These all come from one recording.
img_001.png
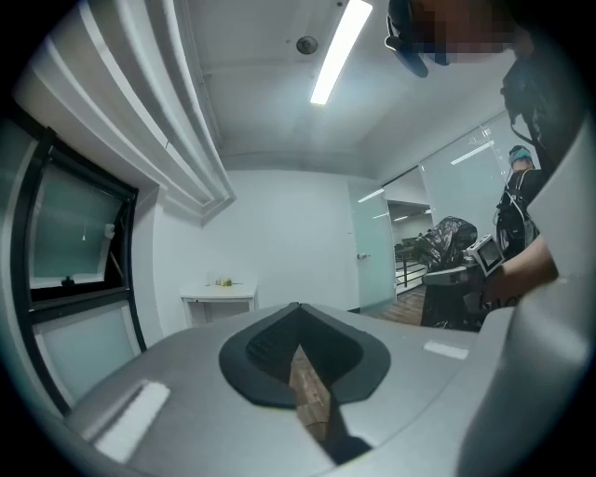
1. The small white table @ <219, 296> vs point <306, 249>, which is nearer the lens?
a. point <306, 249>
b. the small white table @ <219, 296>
b.
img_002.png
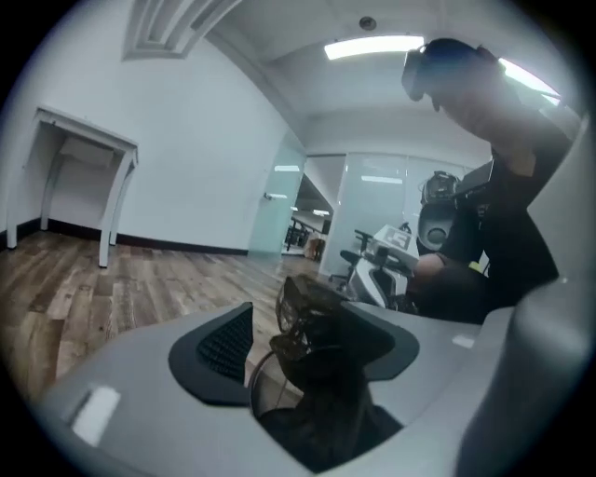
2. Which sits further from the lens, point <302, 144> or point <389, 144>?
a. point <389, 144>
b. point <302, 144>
b.
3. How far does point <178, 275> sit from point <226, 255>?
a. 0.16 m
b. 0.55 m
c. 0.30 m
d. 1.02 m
d.
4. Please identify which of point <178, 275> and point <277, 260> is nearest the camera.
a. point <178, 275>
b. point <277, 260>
a.
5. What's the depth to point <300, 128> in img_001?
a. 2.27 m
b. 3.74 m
a.
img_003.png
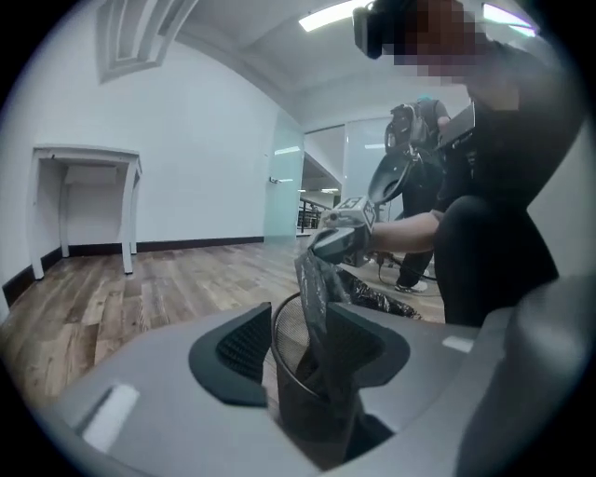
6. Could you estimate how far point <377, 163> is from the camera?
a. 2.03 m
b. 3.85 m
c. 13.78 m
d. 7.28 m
a.
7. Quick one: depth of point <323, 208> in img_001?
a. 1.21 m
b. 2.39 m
b.
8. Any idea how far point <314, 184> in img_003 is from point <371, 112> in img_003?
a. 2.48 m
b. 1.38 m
a.
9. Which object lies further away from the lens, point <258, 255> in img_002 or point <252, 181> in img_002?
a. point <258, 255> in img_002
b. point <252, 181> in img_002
a.
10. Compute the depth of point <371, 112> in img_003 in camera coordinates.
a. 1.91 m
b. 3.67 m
a.
